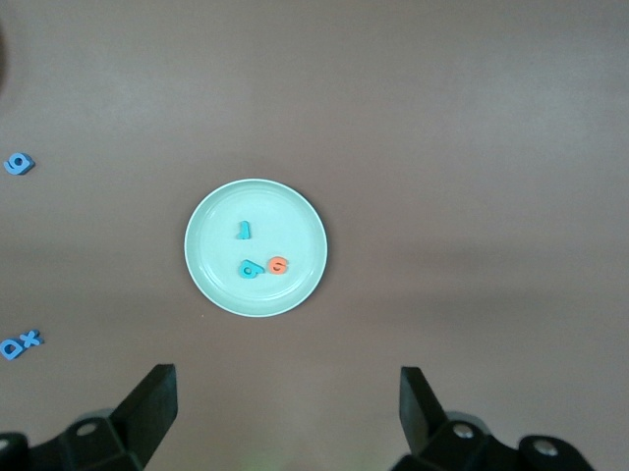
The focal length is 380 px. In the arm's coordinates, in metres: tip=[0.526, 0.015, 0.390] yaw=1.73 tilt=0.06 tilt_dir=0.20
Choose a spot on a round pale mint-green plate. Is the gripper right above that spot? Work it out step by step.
Round pale mint-green plate: at (287, 230)
Spot straight below the gripper: (305, 231)
Offset right in the image ≈ -0.027 m
Offset up in the image ≈ 0.002 m
Image right, in the arm's axes = (cos(yaw), sin(yaw)) = (cos(1.73), sin(1.73)) = (-0.159, 0.987)
Image up, in the arm's axes = (-sin(yaw), cos(yaw)) = (-0.987, -0.159)
Move = offset right * image right + offset up * image up = -0.027 * (-0.159, 0.987) + 0.002 * (-0.987, -0.159) = (0.002, -0.027) m
New position = tip + move = (0.526, 0.015) + (0.002, -0.027) = (0.528, -0.012) m
Distance to move = sqrt(0.002^2 + (-0.027)^2) = 0.027 m
Lined up (within 0.02 m)? 0.027 >= 0.02, so no
